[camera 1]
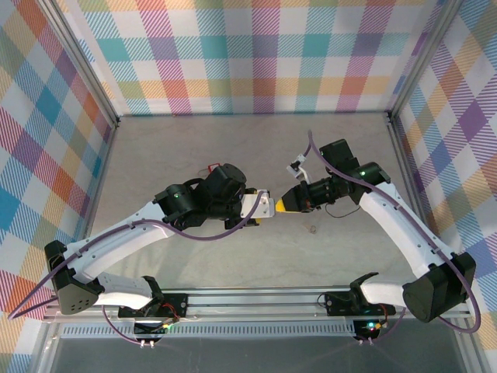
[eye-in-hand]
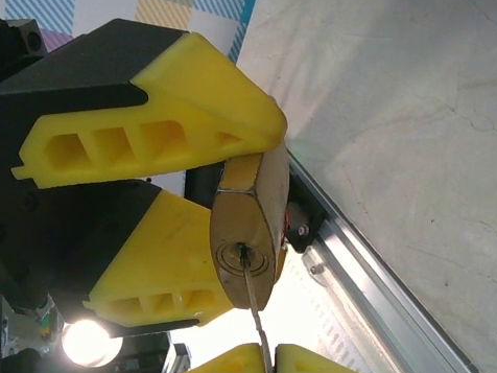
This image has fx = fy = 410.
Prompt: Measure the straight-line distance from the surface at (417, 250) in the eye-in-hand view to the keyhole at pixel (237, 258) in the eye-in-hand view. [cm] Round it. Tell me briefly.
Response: Approximately 30 centimetres.

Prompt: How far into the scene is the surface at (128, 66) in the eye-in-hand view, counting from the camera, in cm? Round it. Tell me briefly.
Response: About 10 centimetres.

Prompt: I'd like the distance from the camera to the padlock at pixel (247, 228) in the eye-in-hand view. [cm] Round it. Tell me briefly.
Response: Somewhere near 10 centimetres.

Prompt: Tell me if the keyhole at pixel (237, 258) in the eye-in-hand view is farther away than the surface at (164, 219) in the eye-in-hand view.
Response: No.

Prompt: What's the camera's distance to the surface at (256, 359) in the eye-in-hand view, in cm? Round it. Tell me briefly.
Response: About 8 centimetres from the camera.

